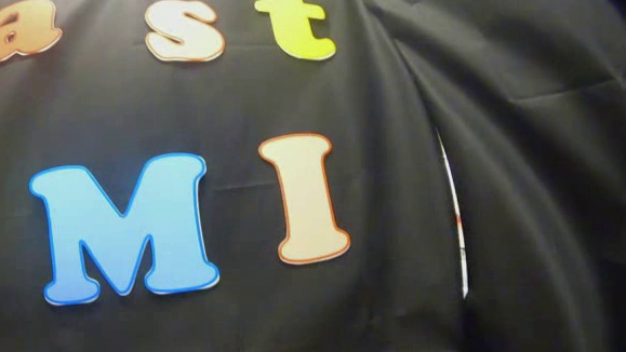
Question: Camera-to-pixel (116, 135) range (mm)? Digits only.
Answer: 615

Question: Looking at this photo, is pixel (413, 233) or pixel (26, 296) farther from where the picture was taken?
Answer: pixel (413, 233)

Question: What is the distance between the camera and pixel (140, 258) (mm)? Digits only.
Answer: 581

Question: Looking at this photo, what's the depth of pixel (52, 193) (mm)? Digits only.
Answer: 527

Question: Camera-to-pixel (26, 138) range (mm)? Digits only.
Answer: 524

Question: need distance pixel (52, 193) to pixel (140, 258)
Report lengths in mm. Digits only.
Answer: 234

